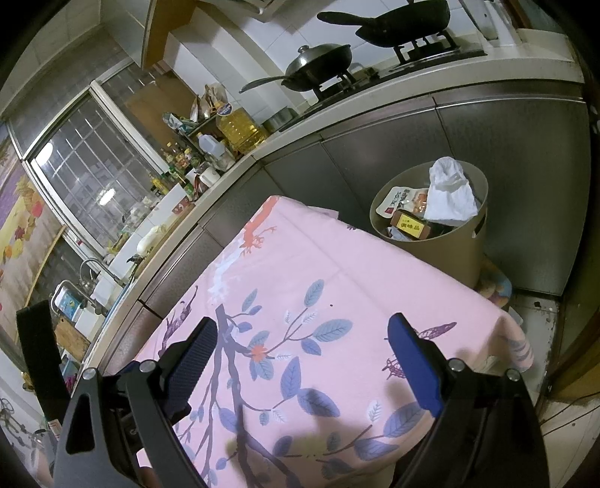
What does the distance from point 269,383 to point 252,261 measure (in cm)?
26.6

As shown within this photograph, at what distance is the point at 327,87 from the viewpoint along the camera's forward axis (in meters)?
0.719

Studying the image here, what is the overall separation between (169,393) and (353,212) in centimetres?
81.5

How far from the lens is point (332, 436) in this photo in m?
0.162

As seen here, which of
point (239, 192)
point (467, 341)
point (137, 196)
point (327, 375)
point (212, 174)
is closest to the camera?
point (467, 341)

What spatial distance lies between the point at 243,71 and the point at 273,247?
1.213m

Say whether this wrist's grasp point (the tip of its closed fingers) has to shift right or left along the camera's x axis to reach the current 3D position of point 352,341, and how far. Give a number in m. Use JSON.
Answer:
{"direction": "right", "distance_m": 0.051}

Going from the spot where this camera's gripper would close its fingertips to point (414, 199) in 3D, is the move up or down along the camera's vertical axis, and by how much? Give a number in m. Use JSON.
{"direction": "up", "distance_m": 0.133}

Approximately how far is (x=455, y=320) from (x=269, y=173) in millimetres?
933

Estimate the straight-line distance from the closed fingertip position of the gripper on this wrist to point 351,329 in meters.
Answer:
0.120

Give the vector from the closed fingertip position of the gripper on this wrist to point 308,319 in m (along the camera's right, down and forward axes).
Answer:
(0.007, 0.039, 0.144)

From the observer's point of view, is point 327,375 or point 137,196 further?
point 137,196

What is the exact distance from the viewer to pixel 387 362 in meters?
0.184

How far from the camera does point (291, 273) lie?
35.2cm

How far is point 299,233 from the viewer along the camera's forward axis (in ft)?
1.346

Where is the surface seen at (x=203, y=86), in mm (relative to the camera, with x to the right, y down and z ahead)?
(-604, -1044, 1031)

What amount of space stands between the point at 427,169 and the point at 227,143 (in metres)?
1.061

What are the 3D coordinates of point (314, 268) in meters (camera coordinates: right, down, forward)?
(0.018, 0.016, 0.327)

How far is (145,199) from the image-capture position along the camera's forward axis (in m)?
1.137

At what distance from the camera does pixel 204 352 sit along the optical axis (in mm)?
102

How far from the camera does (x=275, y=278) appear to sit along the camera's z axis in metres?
0.371

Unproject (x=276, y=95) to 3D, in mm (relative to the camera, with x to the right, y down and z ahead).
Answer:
(-136, -900, 1051)

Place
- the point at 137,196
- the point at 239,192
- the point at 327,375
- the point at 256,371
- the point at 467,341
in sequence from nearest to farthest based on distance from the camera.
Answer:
the point at 467,341 < the point at 327,375 < the point at 256,371 < the point at 239,192 < the point at 137,196

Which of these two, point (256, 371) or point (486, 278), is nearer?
point (256, 371)

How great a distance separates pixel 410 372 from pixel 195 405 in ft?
1.124

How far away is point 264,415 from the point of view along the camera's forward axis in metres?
0.214

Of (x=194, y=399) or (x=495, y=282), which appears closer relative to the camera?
(x=194, y=399)
